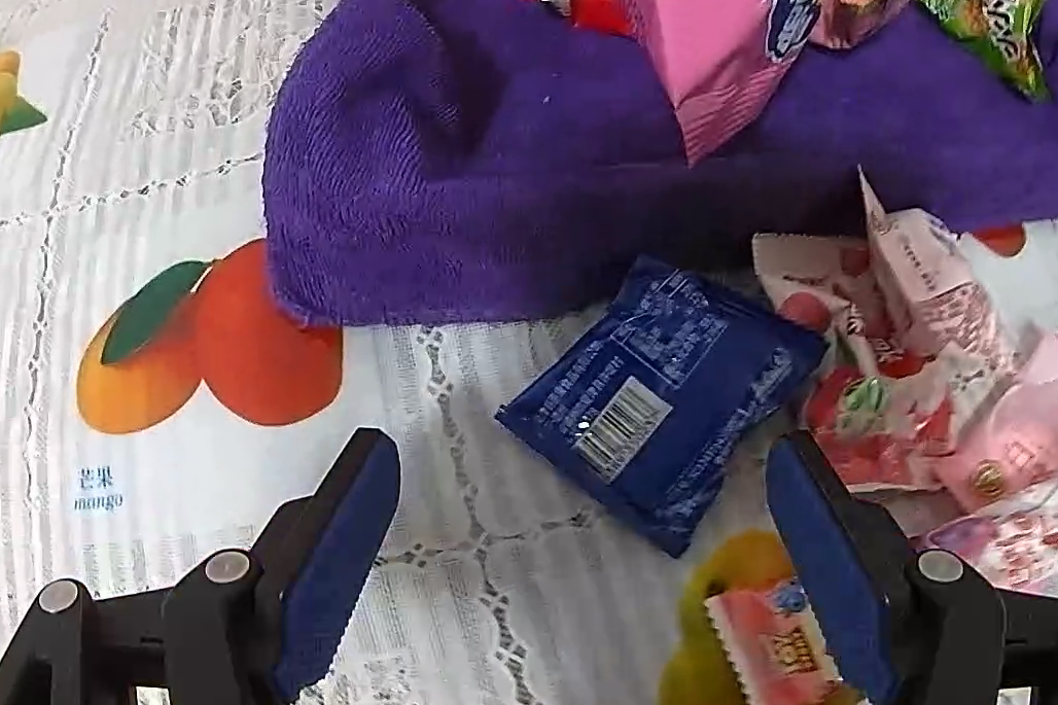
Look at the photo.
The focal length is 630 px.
Operator: Suppose both were swapped for identical balls at the same spots. Which ball would appear larger, the green packet at column 991, row 8 or the blue packet at column 642, row 413? Answer in JSON.
Robot: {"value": "the blue packet"}
Operator: Cutting the photo along a vertical line between the green packet at column 991, row 8 and the pink packet at column 779, row 659, which half, right or left, would the green packet at column 991, row 8 end up in? Answer in JSON.
Robot: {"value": "right"}
Operator: Of the pink packet at column 779, row 659 or the green packet at column 991, row 8, which would a left-moving sweep hit last? Answer in JSON.
Robot: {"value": "the pink packet"}
